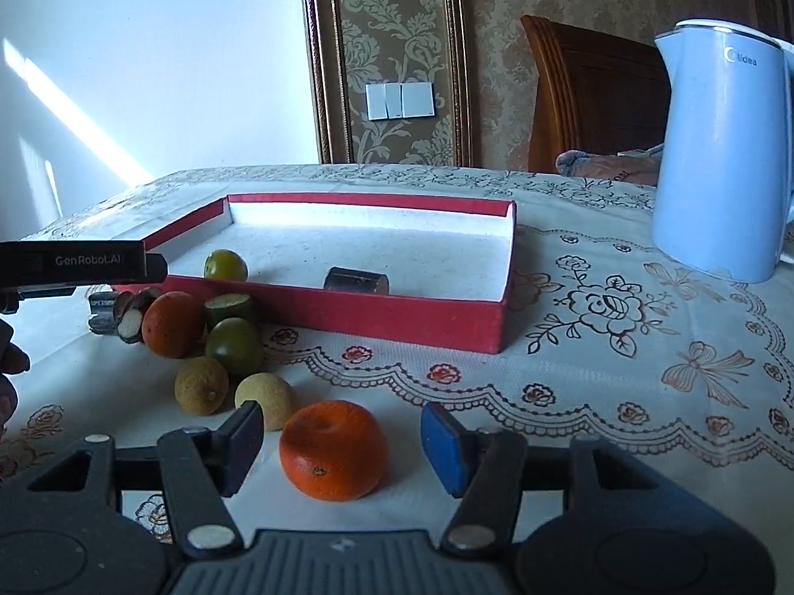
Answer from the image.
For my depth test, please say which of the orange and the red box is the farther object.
Farther: the red box
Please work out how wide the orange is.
Somewhere near 4.3 cm.
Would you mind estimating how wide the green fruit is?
Best guess: 3.5 cm.
